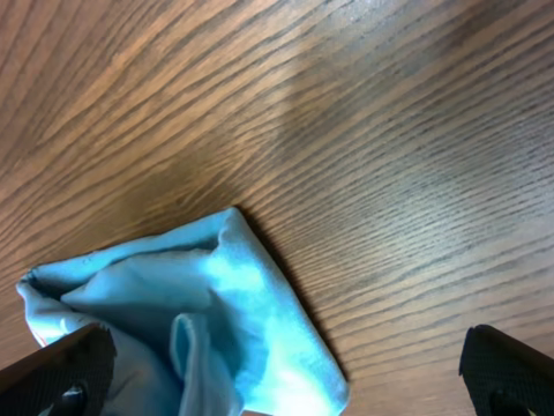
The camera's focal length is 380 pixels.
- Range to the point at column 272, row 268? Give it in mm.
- About 204 millimeters.
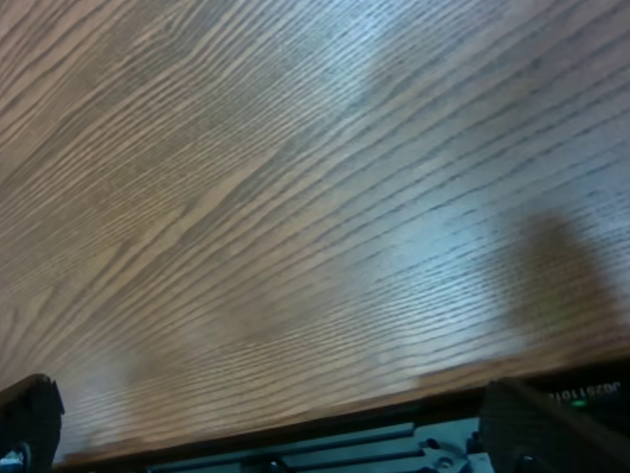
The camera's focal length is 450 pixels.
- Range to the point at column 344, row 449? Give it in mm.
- About 355 millimeters.
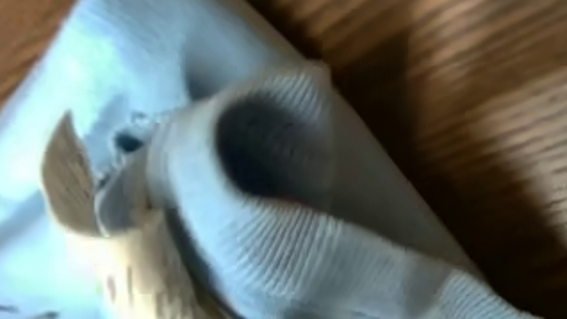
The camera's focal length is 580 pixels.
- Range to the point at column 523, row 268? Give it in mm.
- About 124 millimeters.
